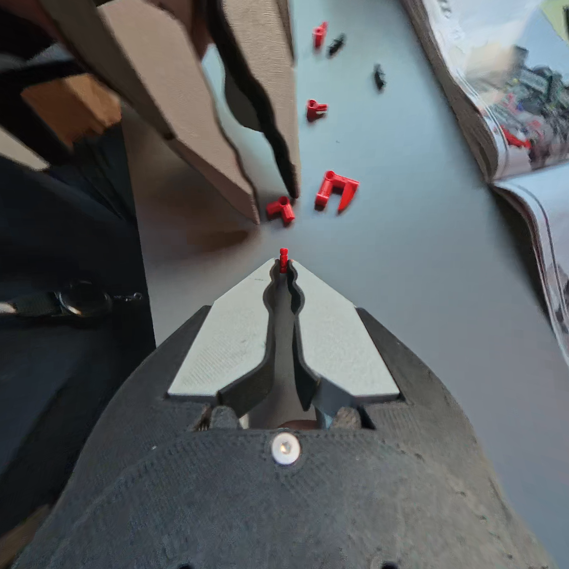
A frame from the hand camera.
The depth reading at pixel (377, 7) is 0.186 m.
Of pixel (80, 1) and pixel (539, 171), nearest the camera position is pixel (80, 1).
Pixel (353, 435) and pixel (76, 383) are 0.195 m apart.
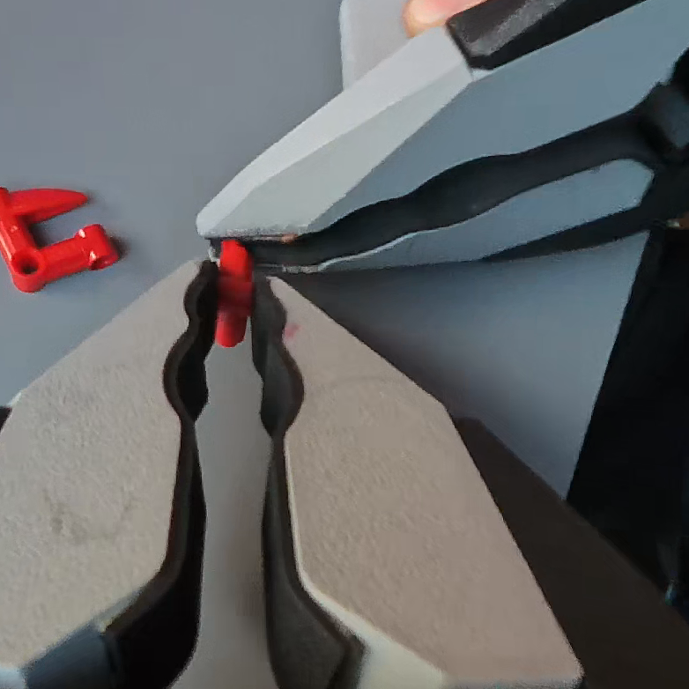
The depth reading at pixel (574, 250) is 0.211 m.
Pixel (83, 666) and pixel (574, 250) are 0.180 m apart.
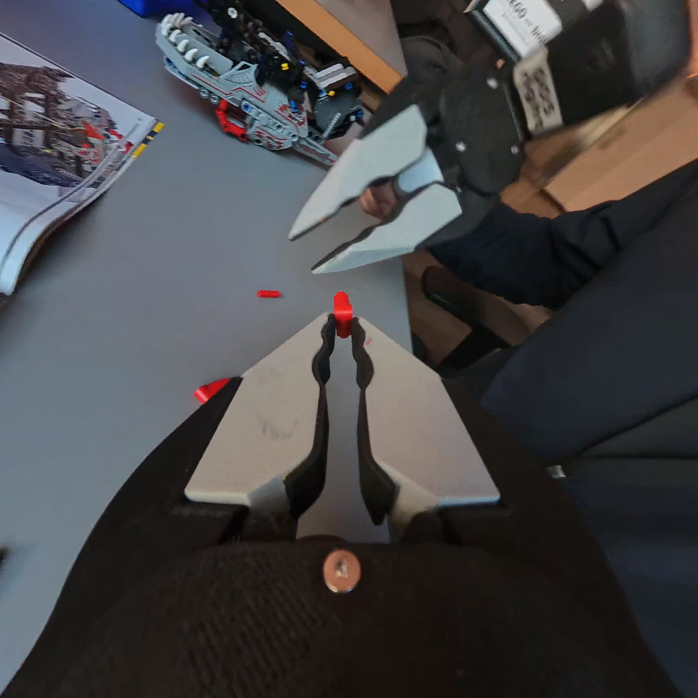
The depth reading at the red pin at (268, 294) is 0.215 m.
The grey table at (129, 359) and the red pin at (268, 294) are 0.092 m apart.
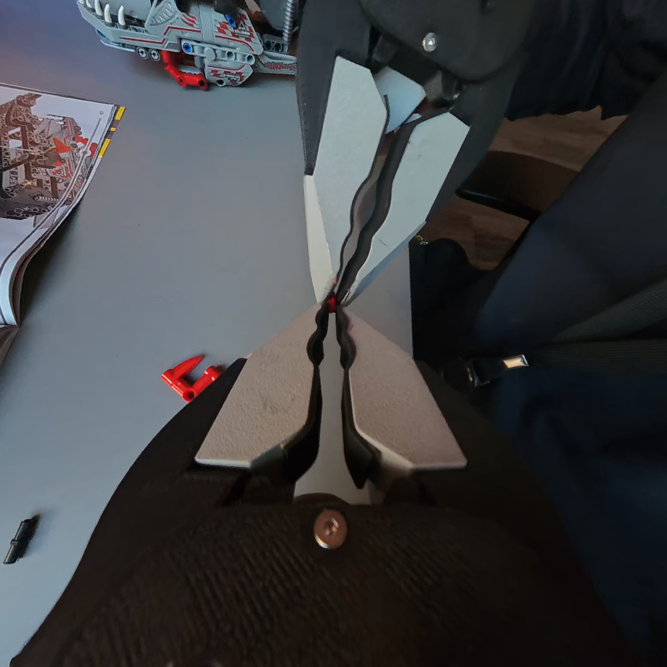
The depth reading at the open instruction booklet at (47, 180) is 0.192 m.
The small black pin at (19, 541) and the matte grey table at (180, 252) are 0.166 m apart.
